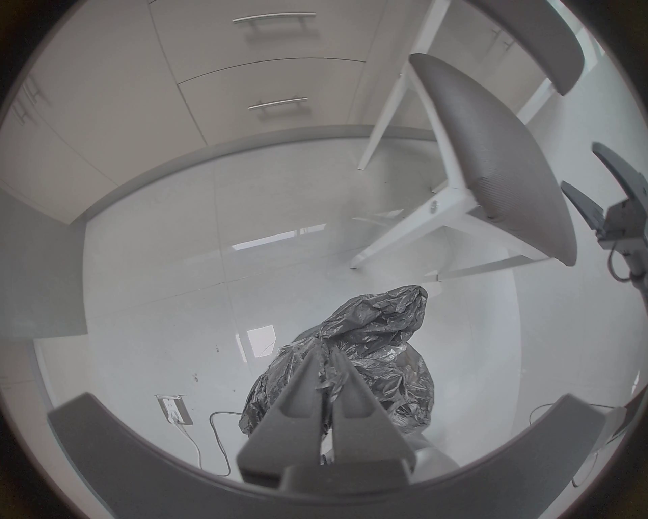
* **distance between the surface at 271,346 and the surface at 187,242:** 41.3 centimetres.
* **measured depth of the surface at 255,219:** 50.7 centimetres.
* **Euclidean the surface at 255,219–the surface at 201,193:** 23.1 centimetres.
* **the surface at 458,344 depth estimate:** 52.8 centimetres.
